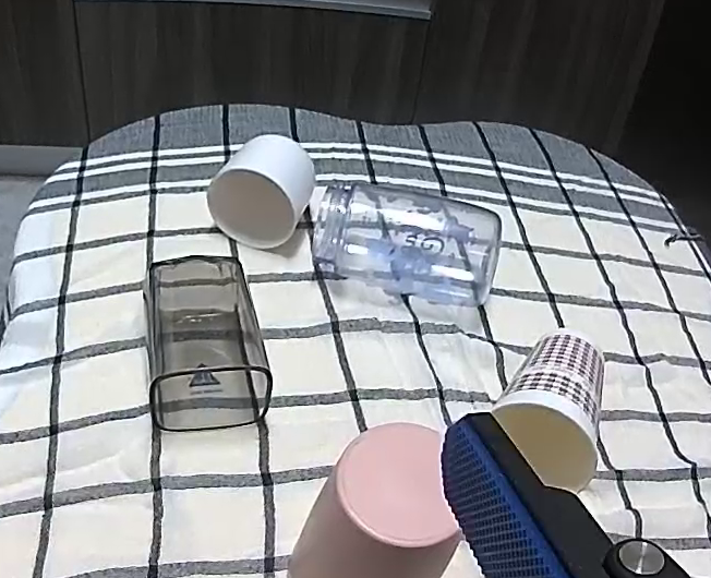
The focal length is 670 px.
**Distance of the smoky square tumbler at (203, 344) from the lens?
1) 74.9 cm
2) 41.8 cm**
2)

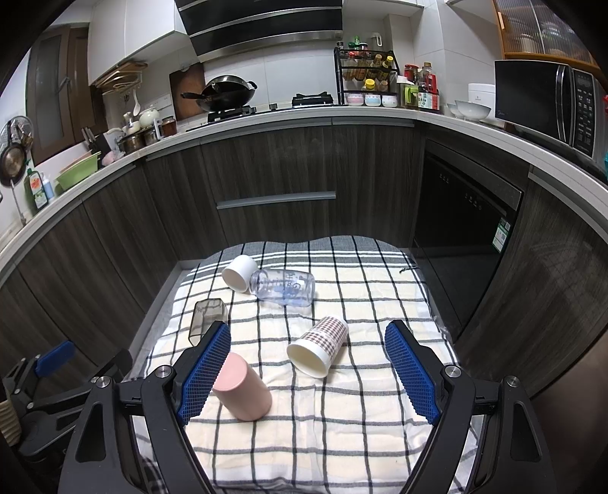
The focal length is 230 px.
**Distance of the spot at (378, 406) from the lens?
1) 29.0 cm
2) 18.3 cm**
1)

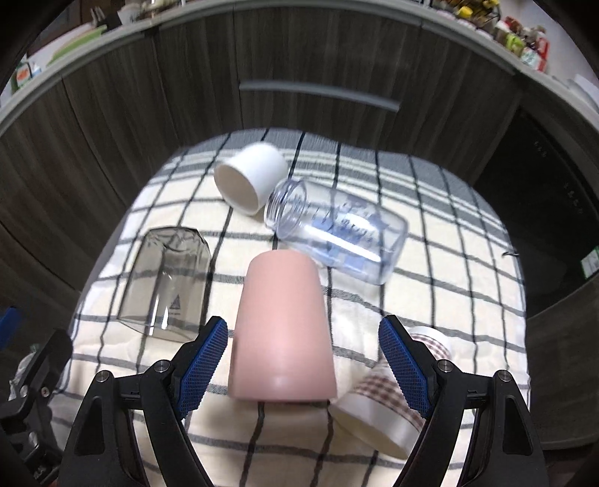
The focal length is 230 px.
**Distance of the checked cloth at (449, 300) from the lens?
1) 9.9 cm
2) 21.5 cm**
2)

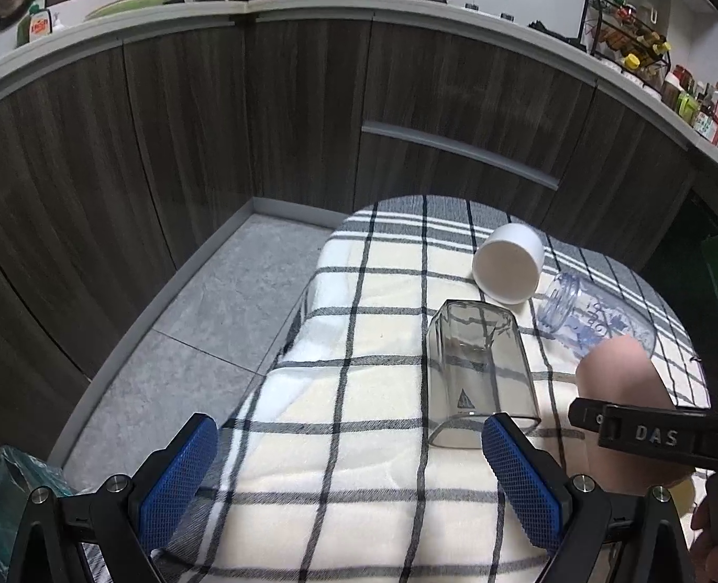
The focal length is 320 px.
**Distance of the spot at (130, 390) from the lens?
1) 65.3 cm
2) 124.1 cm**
1)

